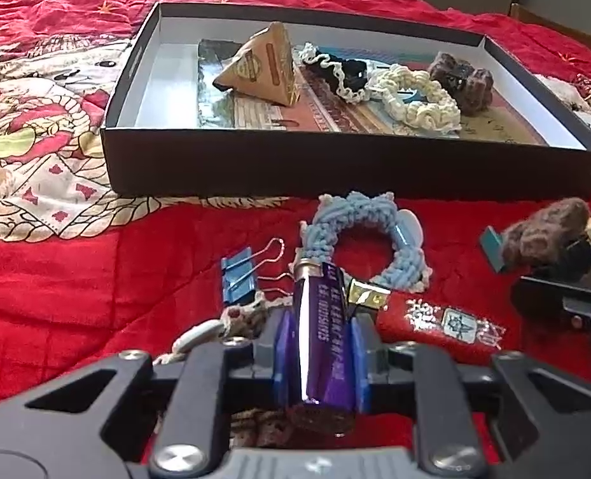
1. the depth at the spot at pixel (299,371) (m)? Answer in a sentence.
It's 0.117 meters away.
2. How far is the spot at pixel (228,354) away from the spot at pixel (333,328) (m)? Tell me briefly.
Best guess: 0.039 meters.
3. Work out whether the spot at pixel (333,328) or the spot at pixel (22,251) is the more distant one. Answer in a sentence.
It would be the spot at pixel (22,251).
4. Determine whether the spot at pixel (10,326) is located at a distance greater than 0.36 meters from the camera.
no
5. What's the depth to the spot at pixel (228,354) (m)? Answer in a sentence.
It's 0.103 meters away.
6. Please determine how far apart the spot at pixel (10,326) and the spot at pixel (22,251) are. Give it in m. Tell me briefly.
Roughly 0.043 meters in a straight line.
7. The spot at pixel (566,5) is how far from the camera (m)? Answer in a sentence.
Its depth is about 1.185 meters.
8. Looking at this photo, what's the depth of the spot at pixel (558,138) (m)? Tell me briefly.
About 0.320 meters from the camera.
